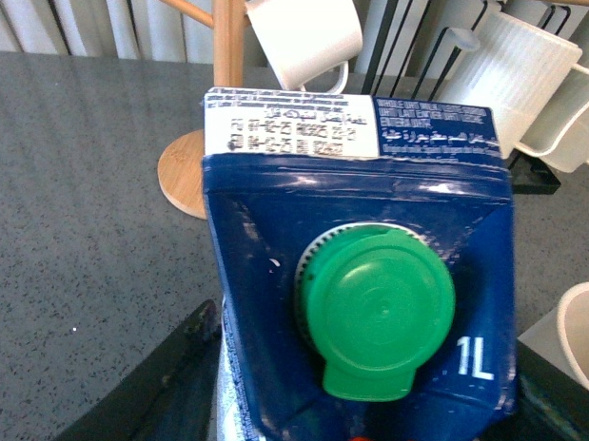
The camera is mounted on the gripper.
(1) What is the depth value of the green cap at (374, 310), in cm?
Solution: 6.5
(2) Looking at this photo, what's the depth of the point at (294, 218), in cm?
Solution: 6.8
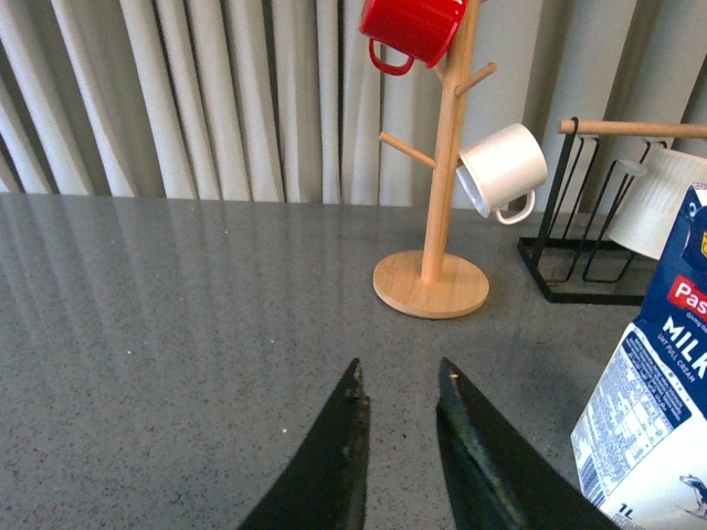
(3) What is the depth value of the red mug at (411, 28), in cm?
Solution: 33.4
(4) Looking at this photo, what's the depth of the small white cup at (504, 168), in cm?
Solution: 40.5
